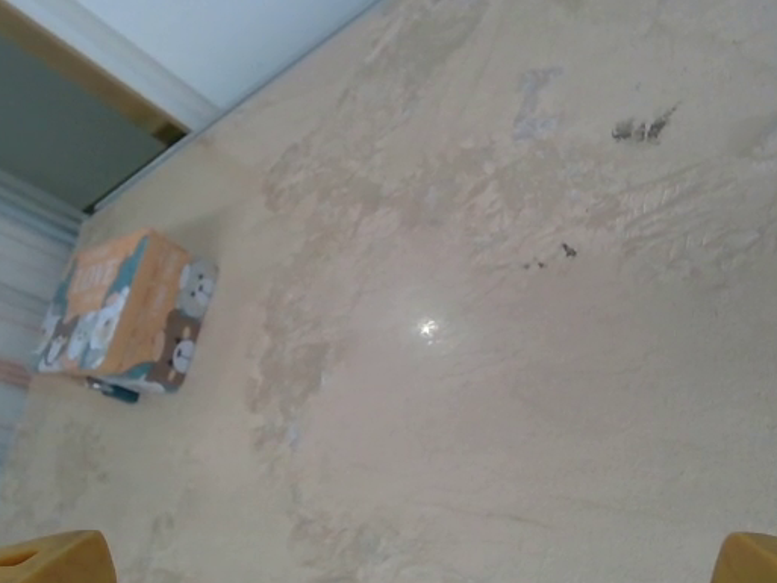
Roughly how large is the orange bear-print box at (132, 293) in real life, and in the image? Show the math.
Actual size ≈ 13.1 cm
Opposite edges: (105, 380), (152, 230)
Size in pixels = √((152 - 105)² + (380 - 230)²) = 157 px
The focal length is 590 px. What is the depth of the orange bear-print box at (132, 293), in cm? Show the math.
Depth = focal length · actual size / size in pixels = 590 · 13.1 / 157 = 49.2 cm
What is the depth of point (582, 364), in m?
0.29
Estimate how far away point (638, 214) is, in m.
0.30
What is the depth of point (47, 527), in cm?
58.8
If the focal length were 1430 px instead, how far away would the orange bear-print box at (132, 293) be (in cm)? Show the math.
Depth = focal length · actual size / size in pixels = 1430 · 13.1 / 157 = 119.3 cm
